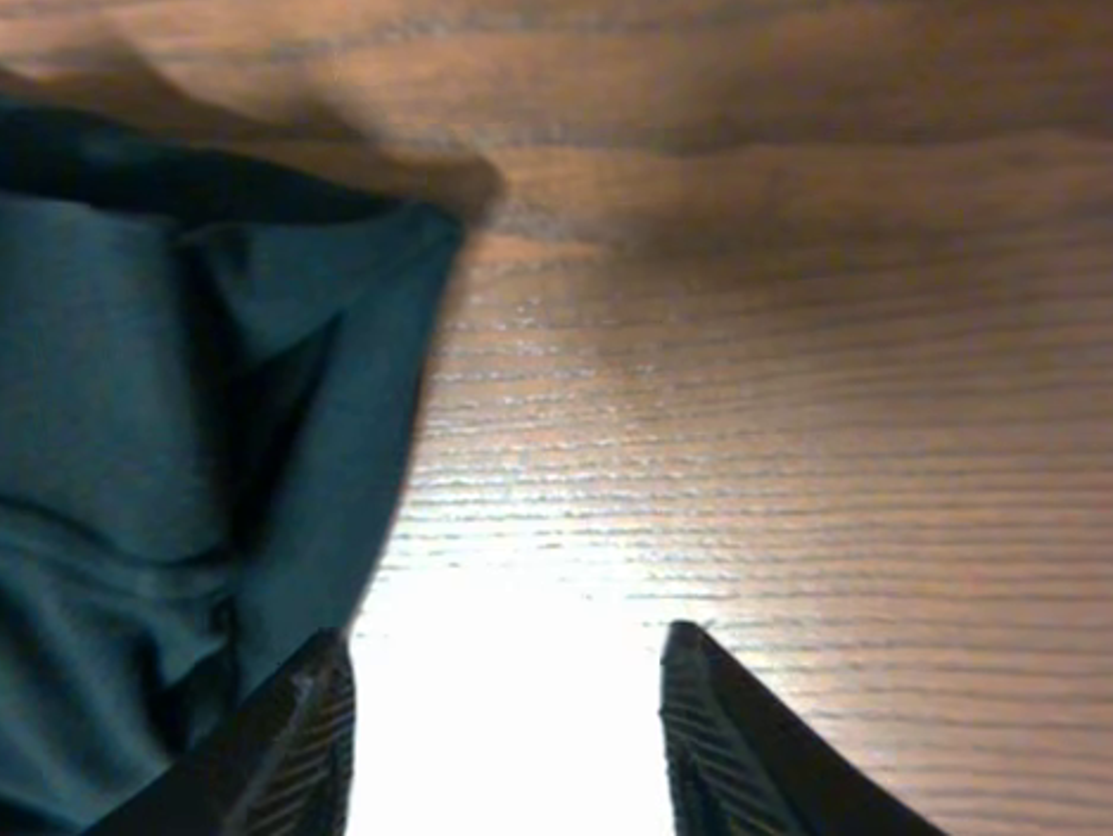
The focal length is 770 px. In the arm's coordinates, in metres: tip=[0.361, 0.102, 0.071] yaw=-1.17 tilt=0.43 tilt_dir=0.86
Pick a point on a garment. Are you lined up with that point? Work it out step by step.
Garment: at (93, 321)
Where the gripper would land: (574, 543)
Offset right in the picture ~ -0.101 m
Offset up in the picture ~ 0.048 m
Picture right, in the arm's axes = (cos(yaw), sin(yaw)) = (cos(-1.17), sin(-1.17)) = (0.390, -0.921)
Picture up, in the arm's axes = (-sin(yaw), cos(yaw)) = (0.921, 0.390)
Move = offset right * picture right + offset up * picture up = -0.101 * (0.390, -0.921) + 0.048 * (0.921, 0.390) = (0.005, 0.112) m
New position = tip + move = (0.361, 0.102) + (0.005, 0.112) = (0.366, 0.214) m
Distance to move = sqrt(0.005**2 + 0.112**2) = 0.112 m
Lined up (within 0.02 m)? 0.112 >= 0.02, so no
